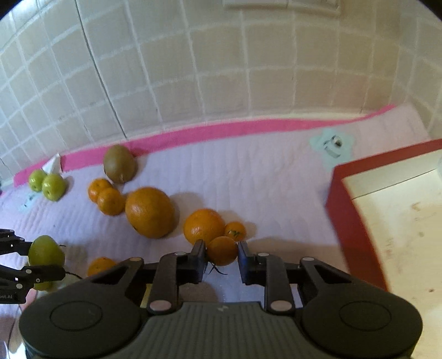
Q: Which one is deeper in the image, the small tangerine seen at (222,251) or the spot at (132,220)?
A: The spot at (132,220).
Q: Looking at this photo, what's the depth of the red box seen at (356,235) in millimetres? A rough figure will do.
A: 142 mm.
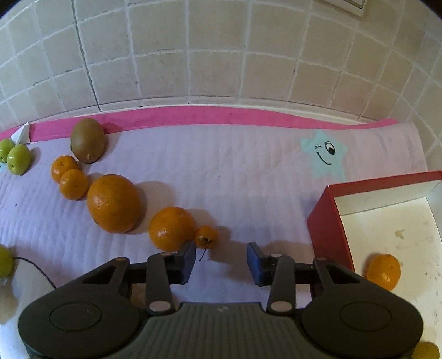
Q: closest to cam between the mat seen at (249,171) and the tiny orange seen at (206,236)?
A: The tiny orange.
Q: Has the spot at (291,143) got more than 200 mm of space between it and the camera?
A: Yep.
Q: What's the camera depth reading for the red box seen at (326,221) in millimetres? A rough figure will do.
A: 154 mm.
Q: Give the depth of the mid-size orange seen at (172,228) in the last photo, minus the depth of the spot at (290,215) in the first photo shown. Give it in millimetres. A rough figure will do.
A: -52 mm.
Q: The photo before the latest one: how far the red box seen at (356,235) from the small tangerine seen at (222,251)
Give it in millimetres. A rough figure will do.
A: 111 mm.
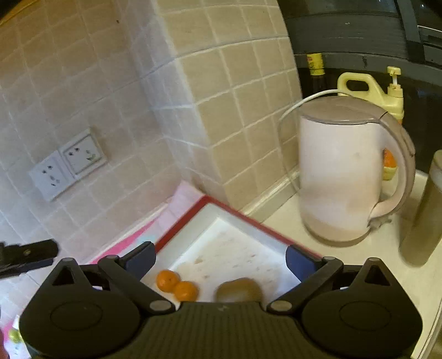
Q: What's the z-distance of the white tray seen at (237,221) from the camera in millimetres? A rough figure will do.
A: 343 mm.
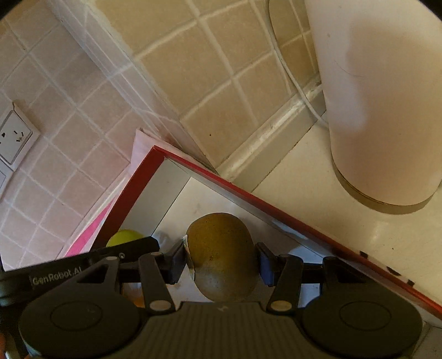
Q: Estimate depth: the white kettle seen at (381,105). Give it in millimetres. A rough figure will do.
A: 100 mm.
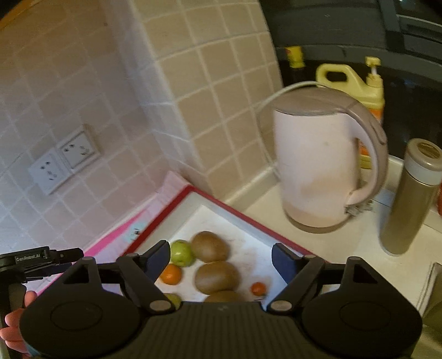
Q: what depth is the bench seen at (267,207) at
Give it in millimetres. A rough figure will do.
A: 463 mm.
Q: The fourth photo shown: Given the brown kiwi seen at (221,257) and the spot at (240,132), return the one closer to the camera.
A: The brown kiwi seen at (221,257).
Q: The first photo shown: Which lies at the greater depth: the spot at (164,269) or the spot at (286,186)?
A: The spot at (286,186).
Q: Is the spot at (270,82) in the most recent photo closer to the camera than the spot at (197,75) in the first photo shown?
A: Nope.
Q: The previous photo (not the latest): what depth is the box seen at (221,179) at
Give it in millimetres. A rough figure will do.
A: 137 mm.
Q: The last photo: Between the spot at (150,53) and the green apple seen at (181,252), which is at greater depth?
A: The green apple seen at (181,252).
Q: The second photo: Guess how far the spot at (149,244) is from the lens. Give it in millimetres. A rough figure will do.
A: 182 mm.
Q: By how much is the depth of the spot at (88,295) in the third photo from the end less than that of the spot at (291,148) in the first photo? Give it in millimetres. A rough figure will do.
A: 222 mm.
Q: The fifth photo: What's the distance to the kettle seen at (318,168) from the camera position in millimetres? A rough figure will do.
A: 277 mm.
